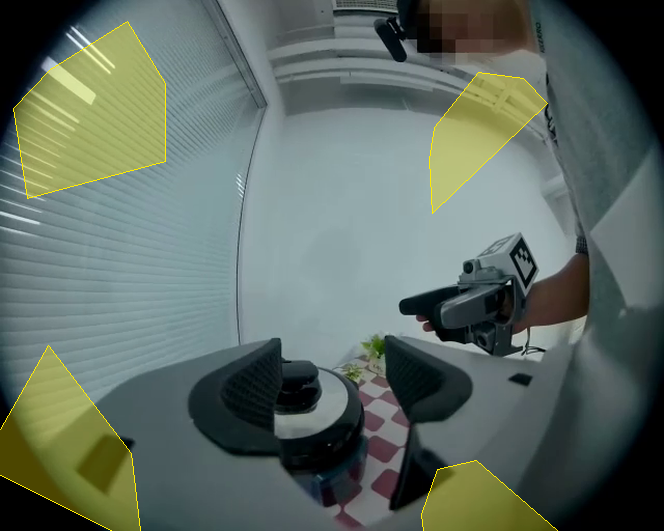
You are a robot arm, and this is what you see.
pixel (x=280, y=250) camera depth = 90 cm
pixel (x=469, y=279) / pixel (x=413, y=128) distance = 142 cm
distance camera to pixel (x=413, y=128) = 95 cm
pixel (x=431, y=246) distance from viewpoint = 84 cm
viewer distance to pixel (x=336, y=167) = 94 cm
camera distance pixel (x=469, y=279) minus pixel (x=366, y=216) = -70 cm
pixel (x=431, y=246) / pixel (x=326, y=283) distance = 66 cm
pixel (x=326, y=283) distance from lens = 86 cm
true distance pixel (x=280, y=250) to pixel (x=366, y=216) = 55 cm
